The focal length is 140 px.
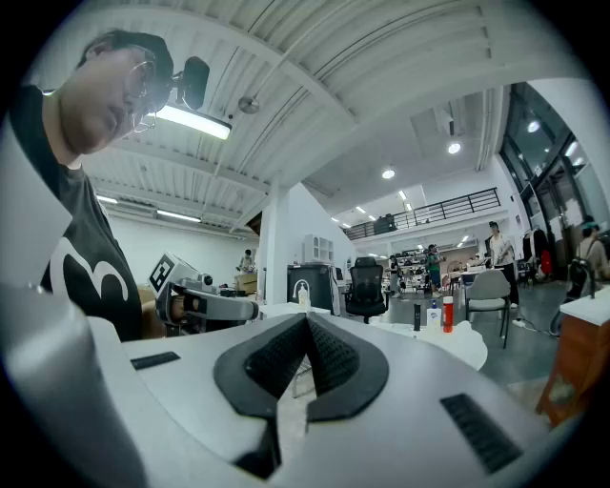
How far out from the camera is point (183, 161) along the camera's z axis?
163.5 centimetres

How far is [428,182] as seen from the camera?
5183 millimetres

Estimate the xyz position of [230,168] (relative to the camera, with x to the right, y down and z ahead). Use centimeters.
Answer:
(-132.7, -127.7, 212.8)

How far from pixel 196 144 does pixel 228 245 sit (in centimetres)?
378.2

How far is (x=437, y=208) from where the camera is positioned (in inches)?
189.26

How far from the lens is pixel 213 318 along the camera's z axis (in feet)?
0.51

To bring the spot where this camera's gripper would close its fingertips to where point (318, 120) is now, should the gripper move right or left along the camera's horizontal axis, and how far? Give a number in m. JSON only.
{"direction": "right", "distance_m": 0.140}

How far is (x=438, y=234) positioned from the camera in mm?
4877

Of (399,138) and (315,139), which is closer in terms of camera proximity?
(315,139)

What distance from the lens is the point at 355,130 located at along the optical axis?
50.68 inches

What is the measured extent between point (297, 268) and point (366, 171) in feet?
20.30

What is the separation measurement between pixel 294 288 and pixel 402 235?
6008 mm

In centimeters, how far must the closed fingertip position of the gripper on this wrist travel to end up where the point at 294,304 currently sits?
184.4

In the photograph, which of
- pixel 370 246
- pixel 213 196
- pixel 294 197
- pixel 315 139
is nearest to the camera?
pixel 315 139

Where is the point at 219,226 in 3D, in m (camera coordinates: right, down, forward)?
(-3.146, -0.580, 4.658)

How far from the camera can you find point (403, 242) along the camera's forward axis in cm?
591.6

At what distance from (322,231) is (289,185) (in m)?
2.19

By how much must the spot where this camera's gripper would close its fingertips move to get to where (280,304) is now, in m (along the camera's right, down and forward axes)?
(-0.340, 0.751, 1.648)

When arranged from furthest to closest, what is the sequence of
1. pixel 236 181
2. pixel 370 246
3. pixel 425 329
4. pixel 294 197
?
pixel 370 246, pixel 294 197, pixel 236 181, pixel 425 329

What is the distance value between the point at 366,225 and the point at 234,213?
243.97 inches

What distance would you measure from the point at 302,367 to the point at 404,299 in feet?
14.17

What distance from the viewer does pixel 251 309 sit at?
0.564 ft

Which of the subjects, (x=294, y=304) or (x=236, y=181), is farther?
(x=236, y=181)

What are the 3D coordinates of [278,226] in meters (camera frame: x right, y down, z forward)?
(-0.440, -0.248, 2.163)

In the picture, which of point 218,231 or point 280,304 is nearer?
point 280,304

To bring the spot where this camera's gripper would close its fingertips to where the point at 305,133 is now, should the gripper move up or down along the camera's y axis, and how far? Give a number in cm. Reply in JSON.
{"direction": "up", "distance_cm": 143.9}

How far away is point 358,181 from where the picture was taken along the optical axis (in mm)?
6739
